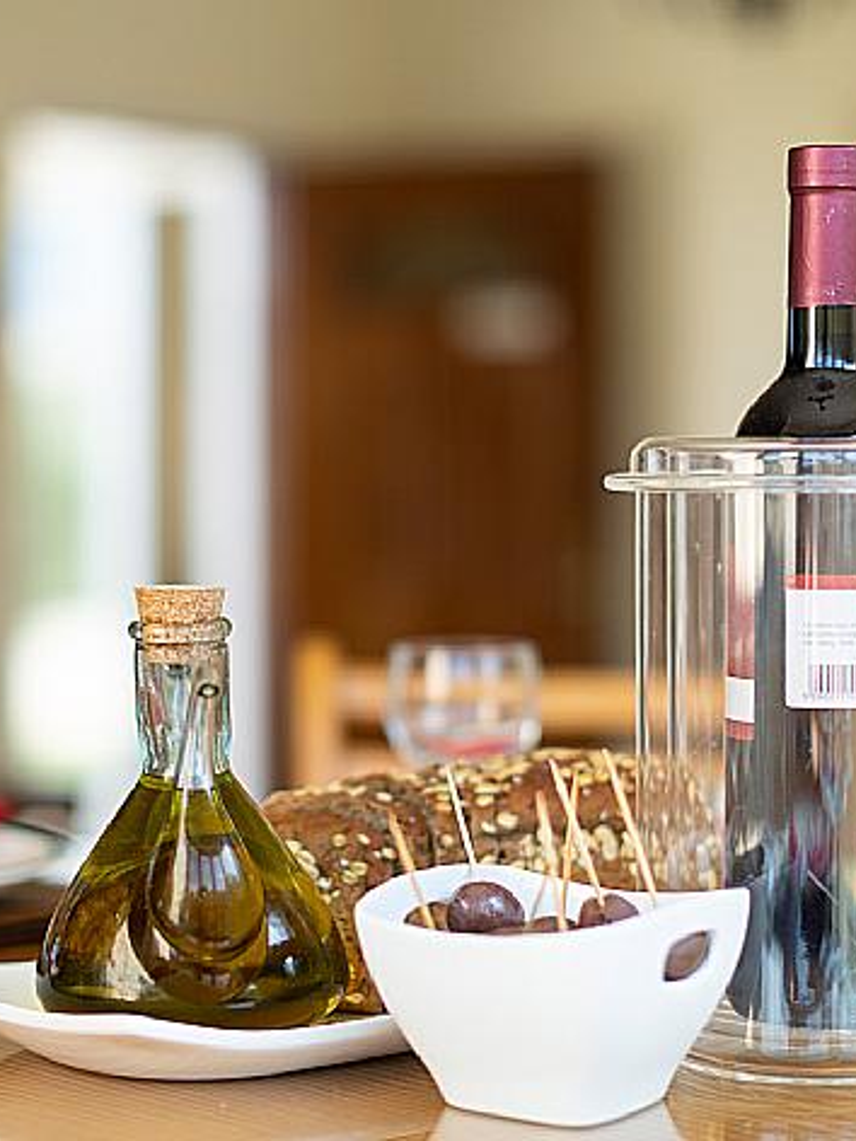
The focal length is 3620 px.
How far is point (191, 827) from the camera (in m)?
1.256
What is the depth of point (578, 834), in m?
1.226
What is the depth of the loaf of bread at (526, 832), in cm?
133.9
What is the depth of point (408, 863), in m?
1.223
